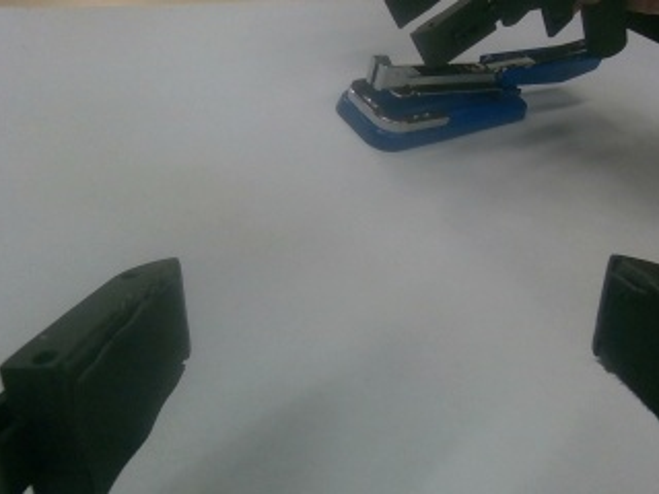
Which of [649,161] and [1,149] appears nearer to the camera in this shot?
[1,149]

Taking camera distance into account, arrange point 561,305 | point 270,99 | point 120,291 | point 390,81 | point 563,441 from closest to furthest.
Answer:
point 120,291
point 563,441
point 561,305
point 390,81
point 270,99

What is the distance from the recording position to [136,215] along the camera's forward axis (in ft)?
0.642

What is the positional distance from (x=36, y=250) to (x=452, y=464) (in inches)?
6.75

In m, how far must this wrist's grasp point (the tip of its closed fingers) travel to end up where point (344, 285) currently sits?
0.076

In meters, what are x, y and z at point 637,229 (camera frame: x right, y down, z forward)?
(0.175, -0.010, 0.247)

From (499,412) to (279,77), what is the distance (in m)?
0.241

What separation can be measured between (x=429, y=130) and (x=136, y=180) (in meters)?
0.163

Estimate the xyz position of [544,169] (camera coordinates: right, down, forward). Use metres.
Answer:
(0.134, -0.048, 0.273)

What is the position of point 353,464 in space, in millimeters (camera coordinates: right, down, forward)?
(8, 68, 140)

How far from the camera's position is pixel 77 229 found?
18.6 cm

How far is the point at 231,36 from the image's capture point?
0.329 m

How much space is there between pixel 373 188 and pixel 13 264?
159 millimetres

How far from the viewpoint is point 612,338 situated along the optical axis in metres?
0.086

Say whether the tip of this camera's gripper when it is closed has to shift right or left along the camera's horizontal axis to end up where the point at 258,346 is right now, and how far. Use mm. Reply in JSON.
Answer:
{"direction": "left", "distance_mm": 39}

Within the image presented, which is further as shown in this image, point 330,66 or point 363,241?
point 330,66

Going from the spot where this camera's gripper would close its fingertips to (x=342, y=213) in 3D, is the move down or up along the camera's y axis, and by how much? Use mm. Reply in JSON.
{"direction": "up", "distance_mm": 24}

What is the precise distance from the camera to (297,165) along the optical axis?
237 mm

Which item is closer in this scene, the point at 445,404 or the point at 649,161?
the point at 445,404

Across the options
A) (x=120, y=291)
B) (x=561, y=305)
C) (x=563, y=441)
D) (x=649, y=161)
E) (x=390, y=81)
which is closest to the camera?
(x=120, y=291)

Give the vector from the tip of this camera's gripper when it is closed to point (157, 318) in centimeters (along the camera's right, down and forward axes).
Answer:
(-4.3, 0.5, -3.6)

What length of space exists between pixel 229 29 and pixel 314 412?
0.295 m

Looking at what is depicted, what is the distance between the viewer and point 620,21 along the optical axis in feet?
0.844

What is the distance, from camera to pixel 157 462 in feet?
0.433

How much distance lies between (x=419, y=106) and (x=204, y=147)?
0.126 metres

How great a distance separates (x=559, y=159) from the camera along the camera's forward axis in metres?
0.285

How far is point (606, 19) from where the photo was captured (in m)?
0.257
